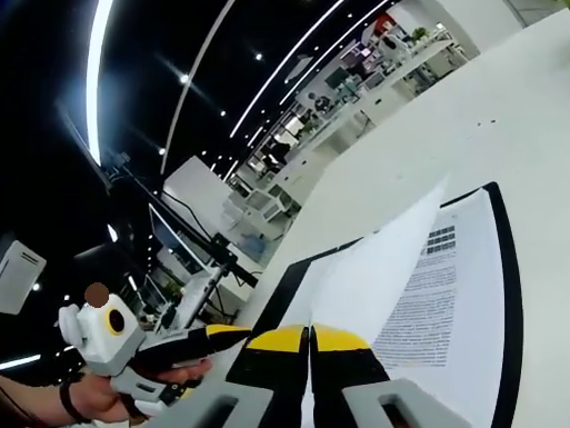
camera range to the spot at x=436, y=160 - 14 inches
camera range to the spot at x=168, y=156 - 170 inches
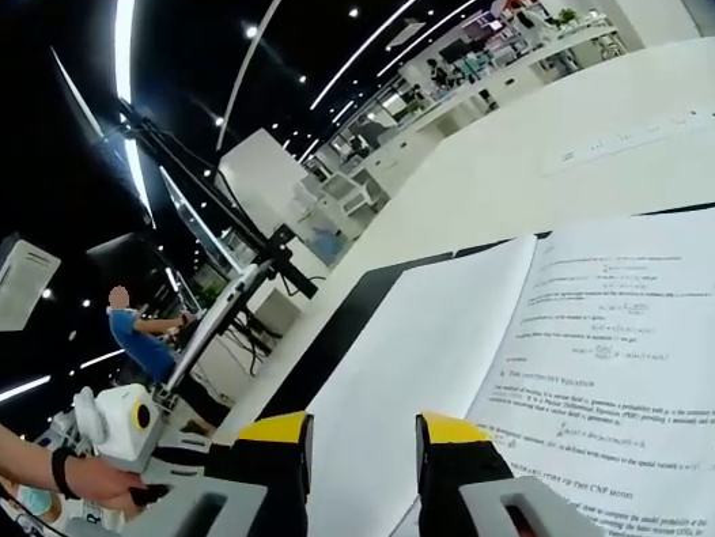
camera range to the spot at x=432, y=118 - 90 inches
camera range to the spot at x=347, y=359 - 11 inches
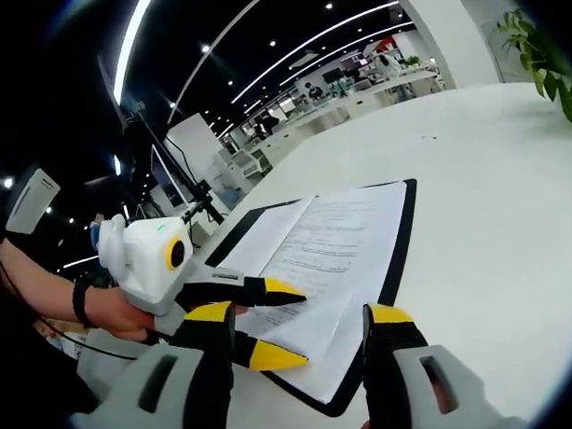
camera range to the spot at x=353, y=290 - 7 inches
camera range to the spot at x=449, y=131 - 12 inches
